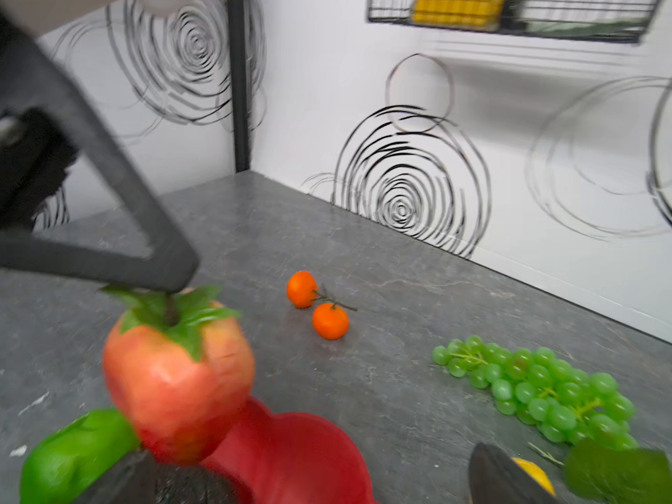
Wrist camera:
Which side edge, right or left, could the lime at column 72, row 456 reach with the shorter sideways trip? Left
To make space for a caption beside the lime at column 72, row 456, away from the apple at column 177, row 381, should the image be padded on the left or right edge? Left
